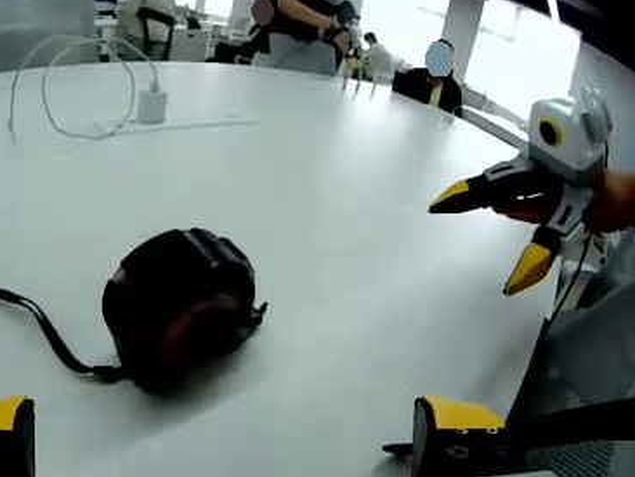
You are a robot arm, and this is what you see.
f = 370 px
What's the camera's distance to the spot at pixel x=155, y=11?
2.157 m
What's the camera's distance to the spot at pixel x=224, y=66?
1.202 m
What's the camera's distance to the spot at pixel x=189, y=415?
0.189 m
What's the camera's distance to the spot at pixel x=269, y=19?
1.451 m
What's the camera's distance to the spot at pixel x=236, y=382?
0.221 m
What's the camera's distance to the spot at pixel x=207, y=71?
1.039 m
